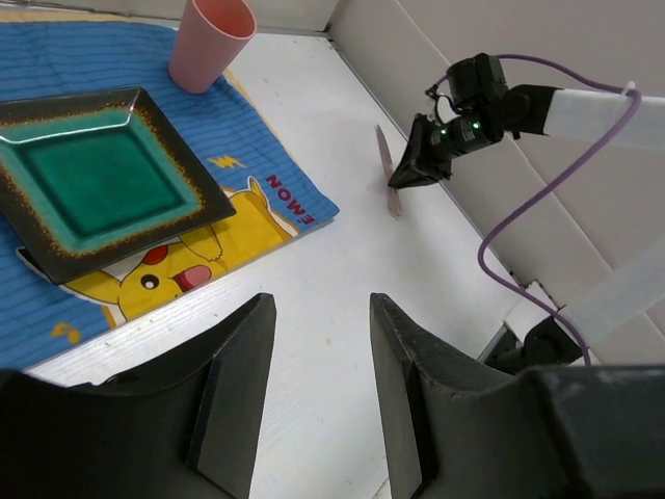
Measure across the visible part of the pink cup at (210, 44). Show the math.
Physical span ≈ 7.7 cm
Opposite edges: (178, 36), (238, 52)
Apparent span = sqrt((238 - 178)^2 + (52 - 36)^2) = 62 px
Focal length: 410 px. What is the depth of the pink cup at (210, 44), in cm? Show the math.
Distance from the camera = focal length * physical span / apparent span = 410 * 7.7 / 62 = 50.9 cm
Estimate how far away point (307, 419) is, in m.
0.432
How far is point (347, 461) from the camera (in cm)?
43.4
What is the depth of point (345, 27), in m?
0.920
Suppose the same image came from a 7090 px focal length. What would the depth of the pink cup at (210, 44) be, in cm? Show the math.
Distance from the camera = focal length * physical span / apparent span = 7090 * 7.7 / 62 = 880.5 cm
